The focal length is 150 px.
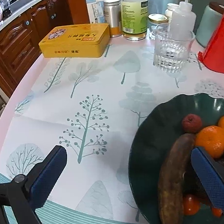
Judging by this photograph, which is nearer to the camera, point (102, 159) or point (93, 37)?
point (102, 159)

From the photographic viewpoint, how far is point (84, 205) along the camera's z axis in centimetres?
18.3

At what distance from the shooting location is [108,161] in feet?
0.708

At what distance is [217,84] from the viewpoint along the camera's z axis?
0.886ft

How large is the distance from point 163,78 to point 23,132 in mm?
310

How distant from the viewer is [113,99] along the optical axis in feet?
0.903

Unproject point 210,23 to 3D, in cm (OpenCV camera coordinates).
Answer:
(25.9, -23.6, 28.0)

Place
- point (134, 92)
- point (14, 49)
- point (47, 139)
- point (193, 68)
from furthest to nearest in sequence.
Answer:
point (14, 49), point (193, 68), point (134, 92), point (47, 139)

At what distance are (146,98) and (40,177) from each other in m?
0.230

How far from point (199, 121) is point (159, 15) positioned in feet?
1.038

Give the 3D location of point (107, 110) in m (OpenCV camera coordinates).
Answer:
(-0.008, -0.003, 0.264)

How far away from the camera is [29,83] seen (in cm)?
33.2

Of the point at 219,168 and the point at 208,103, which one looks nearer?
the point at 219,168

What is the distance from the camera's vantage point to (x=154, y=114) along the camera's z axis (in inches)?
8.73

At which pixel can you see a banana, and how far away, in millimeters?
(173,185), 151 millimeters

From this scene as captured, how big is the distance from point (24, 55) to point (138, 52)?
3.885 ft

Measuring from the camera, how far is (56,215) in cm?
17.6

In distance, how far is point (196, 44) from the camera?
0.356 m
